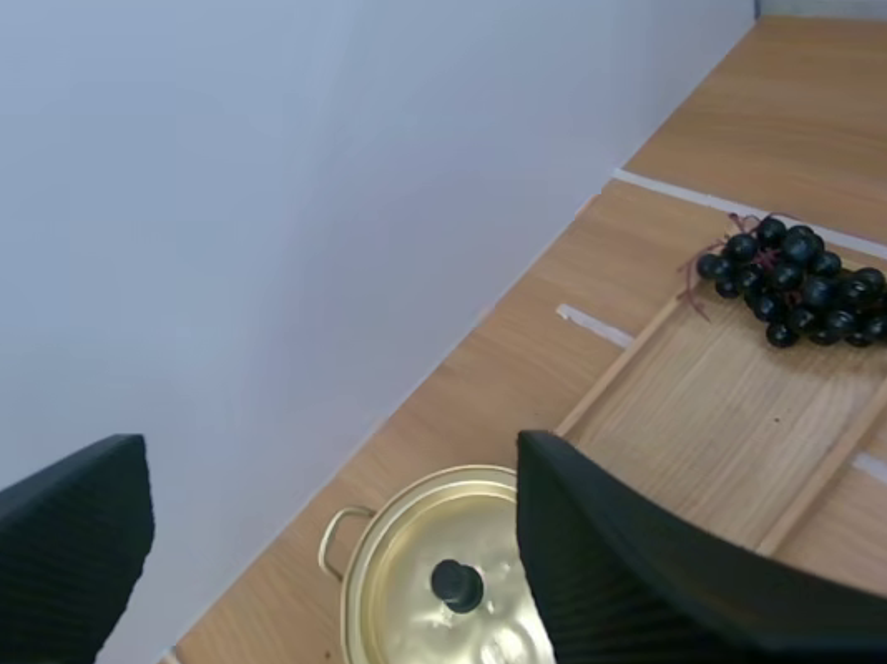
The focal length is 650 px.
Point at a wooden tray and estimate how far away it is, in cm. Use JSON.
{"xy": [723, 425], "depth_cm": 45.7}
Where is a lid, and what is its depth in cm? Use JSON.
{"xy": [442, 623], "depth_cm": 39.2}
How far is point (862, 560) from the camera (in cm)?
38.2
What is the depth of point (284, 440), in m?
0.53
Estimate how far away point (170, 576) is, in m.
0.52
